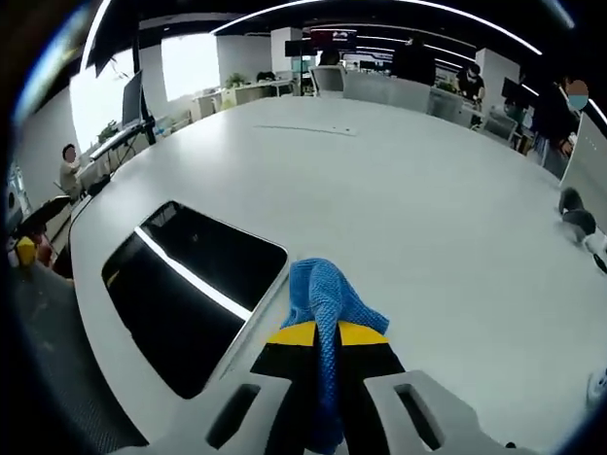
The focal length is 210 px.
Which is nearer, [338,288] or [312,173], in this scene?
[338,288]

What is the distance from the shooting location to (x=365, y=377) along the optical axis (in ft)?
0.182

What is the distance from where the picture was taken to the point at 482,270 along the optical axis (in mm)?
145

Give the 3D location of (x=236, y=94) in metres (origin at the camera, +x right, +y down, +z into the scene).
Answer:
(-1.297, -2.496, 3.146)

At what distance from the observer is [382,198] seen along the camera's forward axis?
0.776 feet

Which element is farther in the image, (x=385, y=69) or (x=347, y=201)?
(x=385, y=69)

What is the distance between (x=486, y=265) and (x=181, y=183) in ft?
1.478

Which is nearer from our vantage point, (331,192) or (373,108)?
(331,192)

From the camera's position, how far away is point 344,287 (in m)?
0.123

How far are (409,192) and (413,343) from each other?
19.7cm

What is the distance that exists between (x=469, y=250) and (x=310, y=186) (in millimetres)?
208

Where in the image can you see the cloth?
[327,316]

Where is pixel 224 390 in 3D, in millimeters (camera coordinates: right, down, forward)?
(-27, 53, 48)

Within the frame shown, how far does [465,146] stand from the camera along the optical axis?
429 millimetres

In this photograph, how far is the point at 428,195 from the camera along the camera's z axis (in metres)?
0.240

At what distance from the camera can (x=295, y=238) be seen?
0.645 feet

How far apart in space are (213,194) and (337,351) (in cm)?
25.5

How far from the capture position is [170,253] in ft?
0.608
